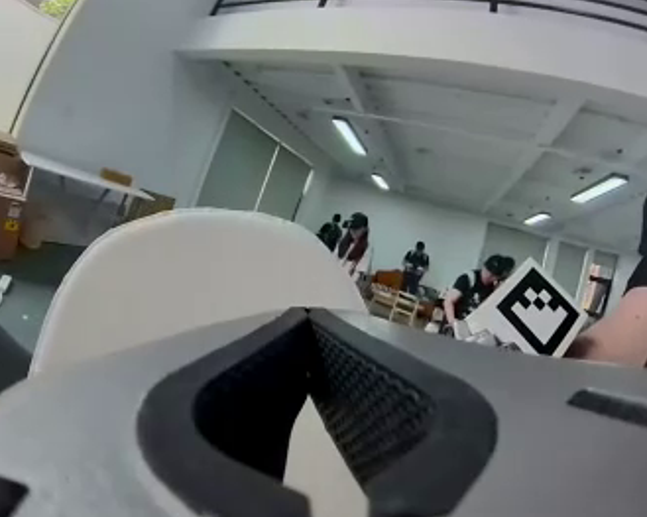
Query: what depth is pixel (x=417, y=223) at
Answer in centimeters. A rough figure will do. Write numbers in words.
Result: Six hundred twenty-nine centimetres
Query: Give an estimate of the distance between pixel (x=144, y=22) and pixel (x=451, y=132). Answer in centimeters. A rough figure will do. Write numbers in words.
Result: Three hundred fifty-nine centimetres
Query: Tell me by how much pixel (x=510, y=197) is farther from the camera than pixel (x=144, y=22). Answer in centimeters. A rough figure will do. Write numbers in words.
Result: Two hundred sixty-eight centimetres
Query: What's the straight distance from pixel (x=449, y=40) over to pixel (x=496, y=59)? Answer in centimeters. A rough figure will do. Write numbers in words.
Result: Thirty-four centimetres
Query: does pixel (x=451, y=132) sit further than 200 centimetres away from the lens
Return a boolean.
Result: True
